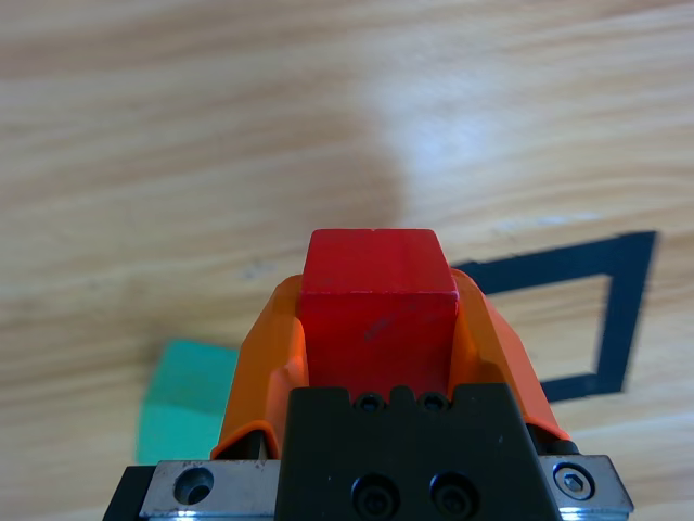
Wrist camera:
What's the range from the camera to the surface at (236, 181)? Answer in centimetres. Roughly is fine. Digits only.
17
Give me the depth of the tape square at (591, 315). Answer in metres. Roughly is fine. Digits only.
0.21
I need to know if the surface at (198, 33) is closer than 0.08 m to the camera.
no
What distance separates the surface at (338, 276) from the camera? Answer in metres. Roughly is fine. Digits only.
0.11
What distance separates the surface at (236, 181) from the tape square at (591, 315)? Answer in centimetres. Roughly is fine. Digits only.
18
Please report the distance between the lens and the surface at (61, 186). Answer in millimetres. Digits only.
165
